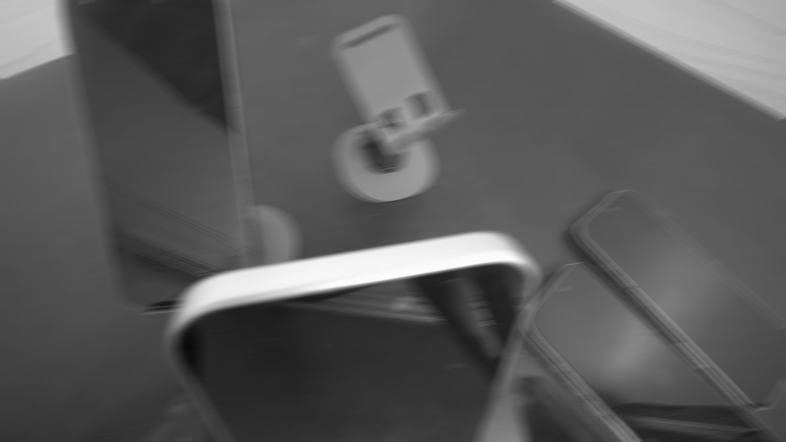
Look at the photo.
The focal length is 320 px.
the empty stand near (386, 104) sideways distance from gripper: right by 1.9 cm
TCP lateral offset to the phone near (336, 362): left by 0.5 cm
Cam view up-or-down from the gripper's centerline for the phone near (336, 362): up
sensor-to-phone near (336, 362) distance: 6.4 cm
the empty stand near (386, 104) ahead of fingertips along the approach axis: 16.6 cm
